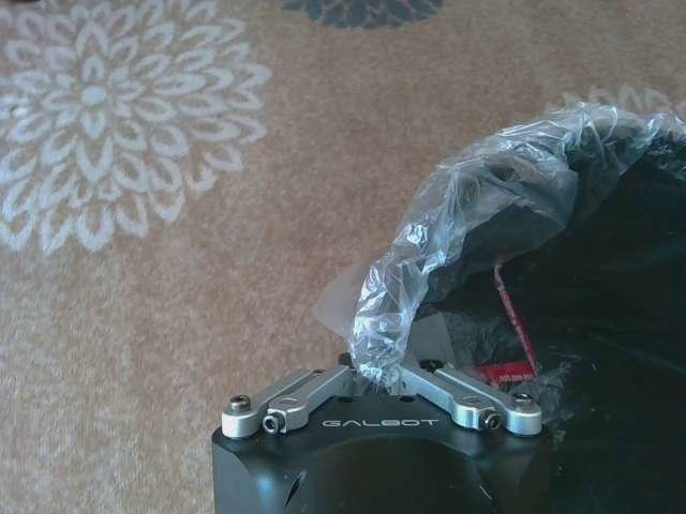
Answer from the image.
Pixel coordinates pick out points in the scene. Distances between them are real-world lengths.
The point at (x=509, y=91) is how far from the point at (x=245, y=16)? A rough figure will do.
In the real scene, the point at (x=245, y=16) and the point at (x=509, y=91) are separated by 393 mm, point to point.
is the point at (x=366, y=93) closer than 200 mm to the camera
No.
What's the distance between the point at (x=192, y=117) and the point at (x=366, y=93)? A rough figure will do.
The direct distance between the point at (x=192, y=117) and the point at (x=366, y=93) works out to 230 mm.
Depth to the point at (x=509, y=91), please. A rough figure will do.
The distance from the camera to the point at (x=509, y=91) comes out to 589 mm.
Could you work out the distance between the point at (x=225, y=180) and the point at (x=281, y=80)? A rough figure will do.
The segment joining the point at (x=225, y=180) and the point at (x=281, y=80) has a length of 170 mm.
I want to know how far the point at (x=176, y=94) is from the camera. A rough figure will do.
The point at (x=176, y=94) appears at a camera distance of 547 mm.
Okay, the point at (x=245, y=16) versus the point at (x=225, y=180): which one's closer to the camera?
In this photo, of the point at (x=245, y=16) and the point at (x=225, y=180), the one closer to the camera is the point at (x=225, y=180).
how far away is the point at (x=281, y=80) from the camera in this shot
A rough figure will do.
The point at (x=281, y=80) is at a depth of 568 mm.
